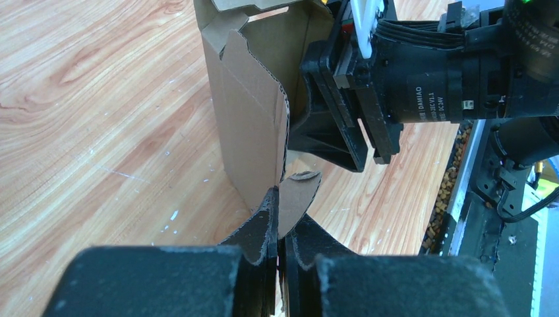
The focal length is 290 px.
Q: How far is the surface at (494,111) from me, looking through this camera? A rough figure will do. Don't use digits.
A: Fourteen centimetres.
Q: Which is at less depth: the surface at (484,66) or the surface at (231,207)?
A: The surface at (484,66).
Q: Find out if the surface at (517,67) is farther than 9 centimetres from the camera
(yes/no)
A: Yes.
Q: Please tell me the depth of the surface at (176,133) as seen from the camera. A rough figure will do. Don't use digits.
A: Twenty-five centimetres.
